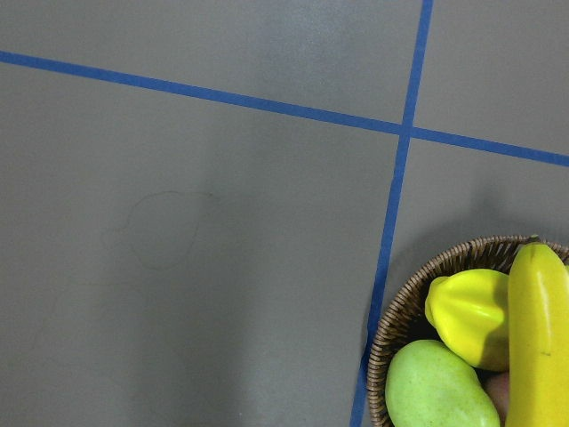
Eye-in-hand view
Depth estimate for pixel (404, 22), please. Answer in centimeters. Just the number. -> 38.3
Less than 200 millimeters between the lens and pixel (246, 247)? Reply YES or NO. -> NO.
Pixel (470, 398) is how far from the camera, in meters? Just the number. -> 0.282
